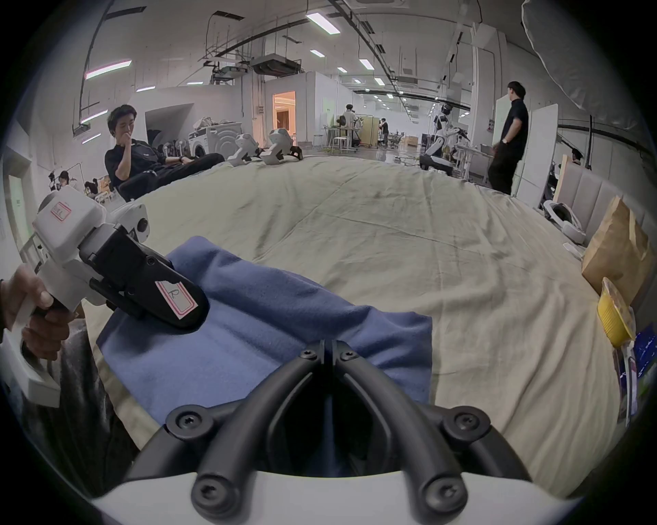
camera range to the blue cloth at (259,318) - 0.139 meters
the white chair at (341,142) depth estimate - 4.811 meters
